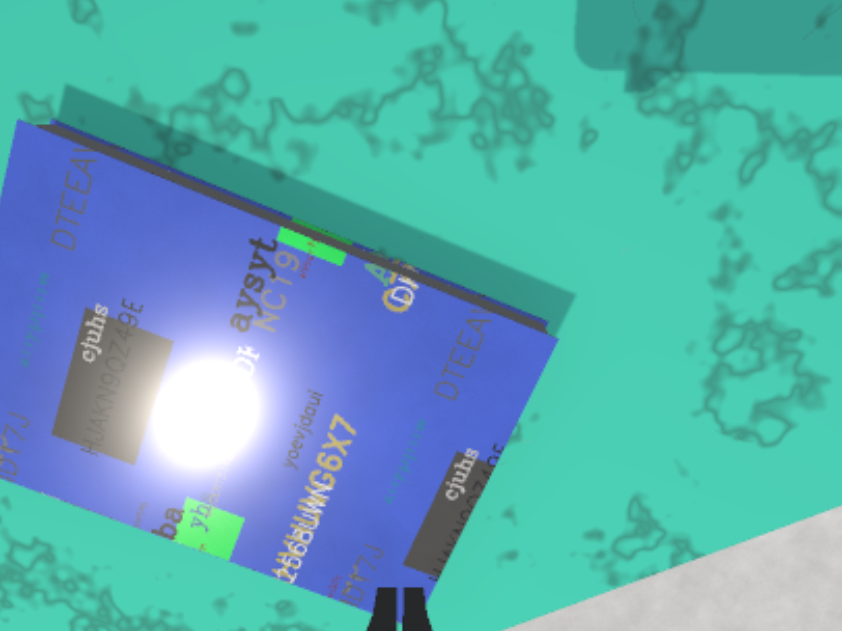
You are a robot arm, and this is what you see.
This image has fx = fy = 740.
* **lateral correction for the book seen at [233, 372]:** left
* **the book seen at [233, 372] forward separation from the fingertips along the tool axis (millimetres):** 165
